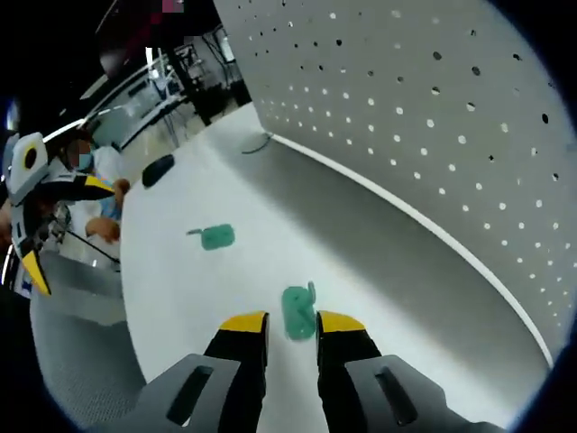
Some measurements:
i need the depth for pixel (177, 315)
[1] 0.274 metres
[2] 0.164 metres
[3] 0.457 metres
[2]
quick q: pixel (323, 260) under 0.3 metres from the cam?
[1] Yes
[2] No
[1]
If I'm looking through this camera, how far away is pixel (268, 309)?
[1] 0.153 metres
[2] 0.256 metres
[1]
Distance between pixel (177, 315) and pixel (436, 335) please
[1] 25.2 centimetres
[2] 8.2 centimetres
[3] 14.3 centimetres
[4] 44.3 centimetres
[1]
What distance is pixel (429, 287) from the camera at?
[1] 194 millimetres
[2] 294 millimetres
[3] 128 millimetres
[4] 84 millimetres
[3]
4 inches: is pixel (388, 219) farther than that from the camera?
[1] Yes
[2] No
[1]
